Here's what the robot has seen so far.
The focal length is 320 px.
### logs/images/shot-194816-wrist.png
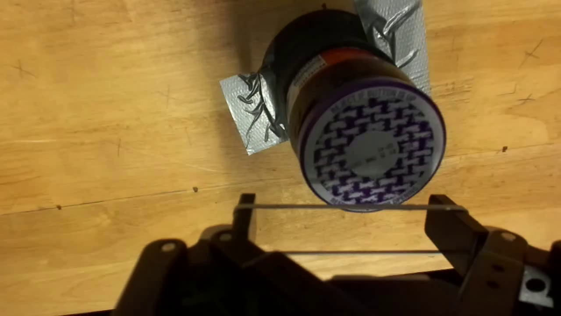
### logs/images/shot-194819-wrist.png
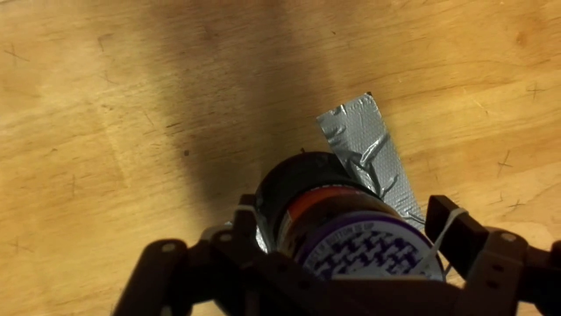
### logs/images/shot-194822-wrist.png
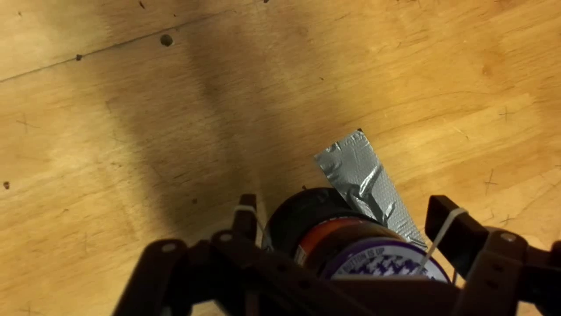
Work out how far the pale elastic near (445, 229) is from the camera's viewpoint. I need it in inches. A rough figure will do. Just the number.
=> 6
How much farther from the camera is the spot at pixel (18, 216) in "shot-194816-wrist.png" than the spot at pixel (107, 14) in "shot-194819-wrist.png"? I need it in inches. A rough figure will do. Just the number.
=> 3
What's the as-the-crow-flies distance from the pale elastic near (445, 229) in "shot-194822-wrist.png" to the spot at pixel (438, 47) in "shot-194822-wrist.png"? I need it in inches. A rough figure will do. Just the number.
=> 8
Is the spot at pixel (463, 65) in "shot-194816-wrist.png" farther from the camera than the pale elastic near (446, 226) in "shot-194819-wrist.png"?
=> yes
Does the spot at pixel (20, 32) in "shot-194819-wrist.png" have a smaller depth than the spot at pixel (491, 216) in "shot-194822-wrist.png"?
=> yes
